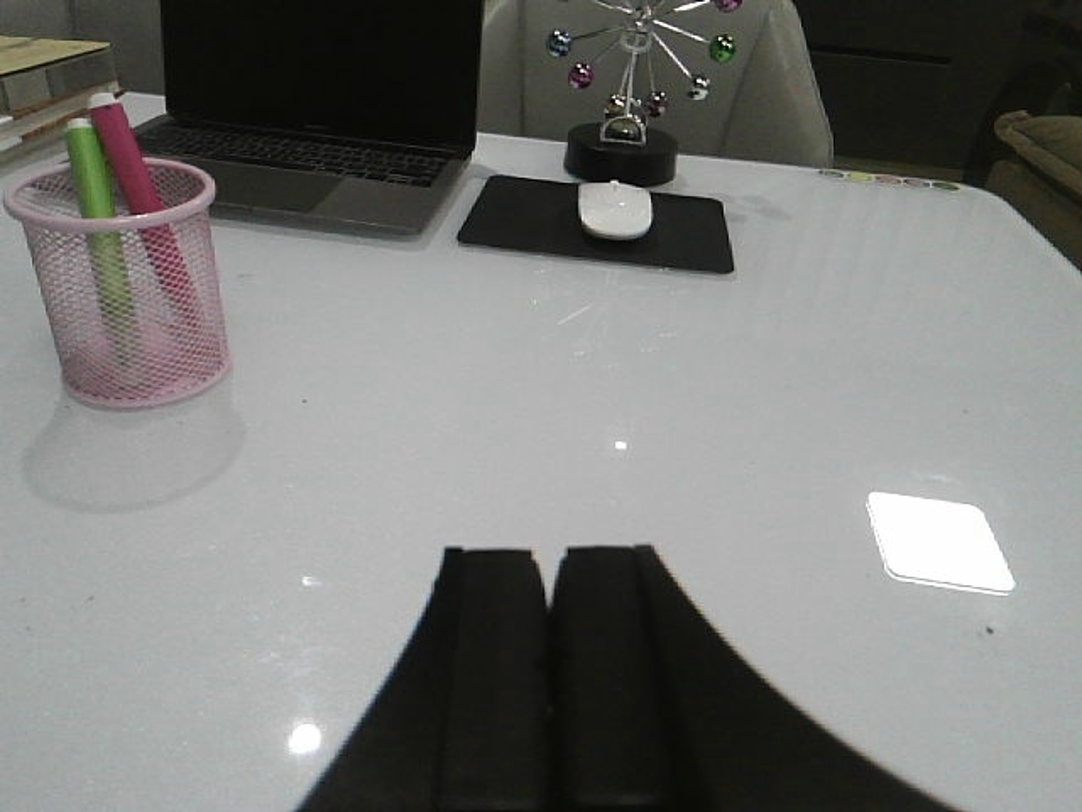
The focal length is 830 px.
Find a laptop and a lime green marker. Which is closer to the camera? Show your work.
Laptop: at (325, 110), depth ~ 78.6 cm
Lime green marker: at (92, 176), depth ~ 40.6 cm
Depths: 40.6 < 78.6
Closer: lime green marker
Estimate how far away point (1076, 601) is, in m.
0.35
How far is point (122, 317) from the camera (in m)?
0.39
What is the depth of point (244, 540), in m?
0.34
